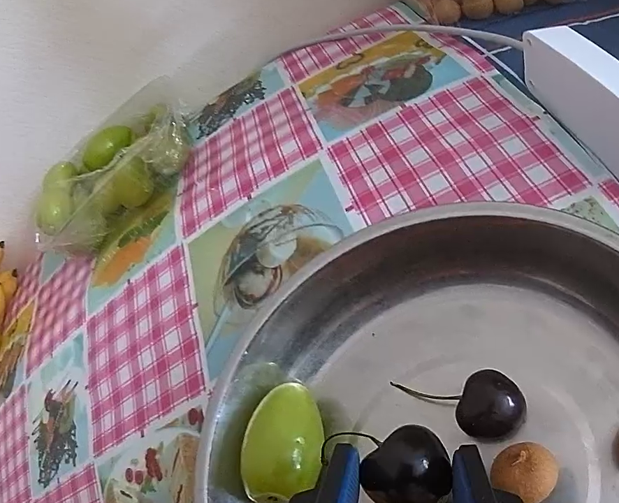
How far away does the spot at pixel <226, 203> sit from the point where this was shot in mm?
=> 320 millimeters.
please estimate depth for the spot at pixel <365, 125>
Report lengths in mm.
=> 296 millimeters.
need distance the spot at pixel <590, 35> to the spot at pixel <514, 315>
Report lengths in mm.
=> 263 millimeters.
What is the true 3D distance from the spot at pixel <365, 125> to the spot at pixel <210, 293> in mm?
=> 156 millimeters.
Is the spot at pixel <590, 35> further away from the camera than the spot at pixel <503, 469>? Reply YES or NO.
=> YES.
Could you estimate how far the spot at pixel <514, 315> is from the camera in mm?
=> 176 millimeters.
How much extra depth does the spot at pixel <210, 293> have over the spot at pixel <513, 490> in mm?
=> 159 millimeters.
